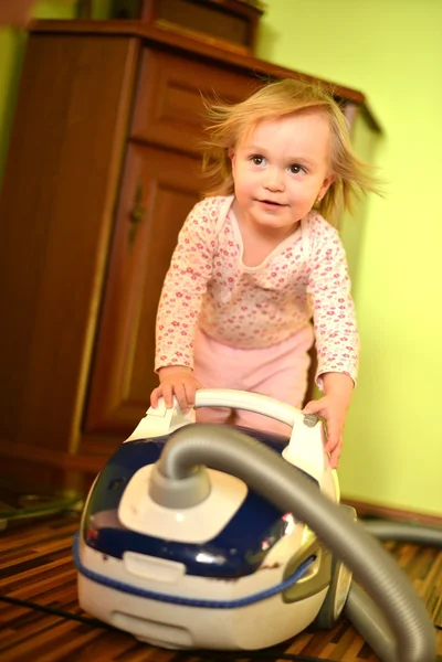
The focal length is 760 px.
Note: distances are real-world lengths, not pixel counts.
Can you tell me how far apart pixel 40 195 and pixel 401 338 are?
2.78ft

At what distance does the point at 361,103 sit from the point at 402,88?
0.29 meters

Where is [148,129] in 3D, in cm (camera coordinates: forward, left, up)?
(152, 14, 40)

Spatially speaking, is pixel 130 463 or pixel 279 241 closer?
pixel 130 463

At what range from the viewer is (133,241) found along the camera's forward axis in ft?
5.04

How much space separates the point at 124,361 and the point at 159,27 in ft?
2.18

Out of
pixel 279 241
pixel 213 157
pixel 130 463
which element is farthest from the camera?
pixel 213 157

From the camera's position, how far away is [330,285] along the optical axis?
1.02 meters

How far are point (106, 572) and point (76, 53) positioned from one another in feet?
3.97

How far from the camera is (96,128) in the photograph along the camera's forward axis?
4.98ft

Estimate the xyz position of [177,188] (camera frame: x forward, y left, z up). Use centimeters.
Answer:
(155, 9, 29)

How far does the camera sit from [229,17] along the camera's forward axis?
1767mm

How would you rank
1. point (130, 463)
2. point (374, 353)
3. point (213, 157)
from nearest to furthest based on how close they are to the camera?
point (130, 463), point (213, 157), point (374, 353)

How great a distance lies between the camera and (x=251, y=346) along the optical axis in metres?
1.19

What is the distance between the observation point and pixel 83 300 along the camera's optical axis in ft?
4.95

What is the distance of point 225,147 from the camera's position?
3.61 feet

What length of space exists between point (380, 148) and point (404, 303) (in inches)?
14.8

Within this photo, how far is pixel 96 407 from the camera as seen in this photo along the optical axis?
59.9 inches

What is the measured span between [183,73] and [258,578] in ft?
3.86

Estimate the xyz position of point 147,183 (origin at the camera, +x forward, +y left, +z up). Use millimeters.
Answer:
(1535, 148, 298)

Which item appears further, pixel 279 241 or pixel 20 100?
pixel 20 100

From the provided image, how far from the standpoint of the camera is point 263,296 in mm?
1129

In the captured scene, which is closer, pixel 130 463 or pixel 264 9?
pixel 130 463
